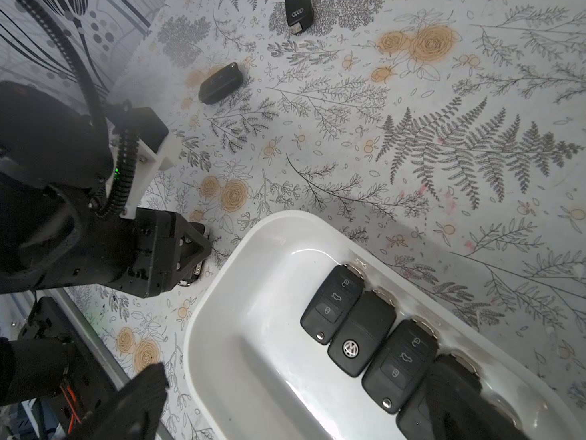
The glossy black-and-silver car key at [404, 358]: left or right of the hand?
right
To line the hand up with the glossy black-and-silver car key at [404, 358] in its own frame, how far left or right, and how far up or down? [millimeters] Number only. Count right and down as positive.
83, 90
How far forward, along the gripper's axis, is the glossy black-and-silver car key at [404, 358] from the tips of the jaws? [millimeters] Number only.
81
